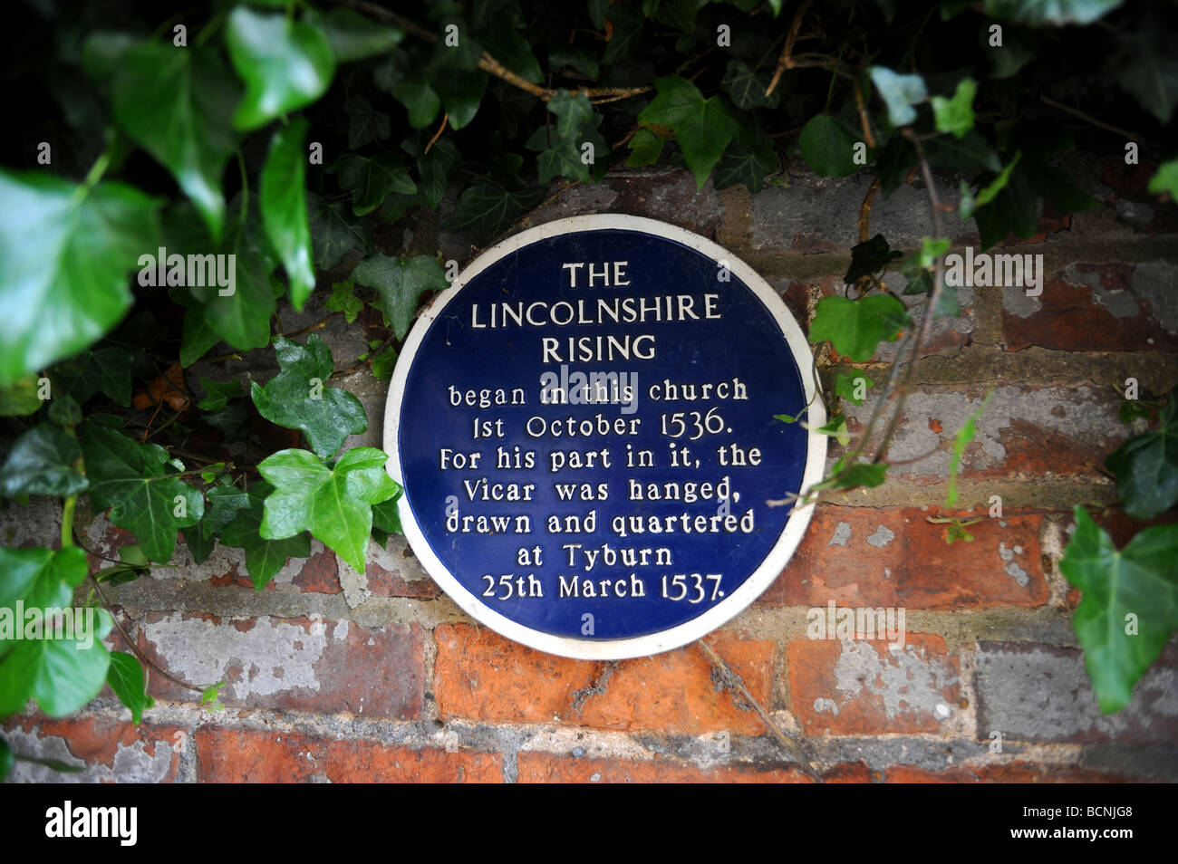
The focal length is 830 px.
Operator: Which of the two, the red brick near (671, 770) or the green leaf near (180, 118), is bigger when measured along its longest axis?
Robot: The red brick, by longest dimension.
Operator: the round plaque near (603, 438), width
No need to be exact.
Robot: My estimate is 0.29 m.
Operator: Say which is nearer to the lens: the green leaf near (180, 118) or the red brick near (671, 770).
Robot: Going with the green leaf.
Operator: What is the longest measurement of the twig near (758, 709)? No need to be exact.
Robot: Estimated 0.12 m.
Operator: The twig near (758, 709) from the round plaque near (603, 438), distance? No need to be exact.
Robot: It comes to 0.20 m.
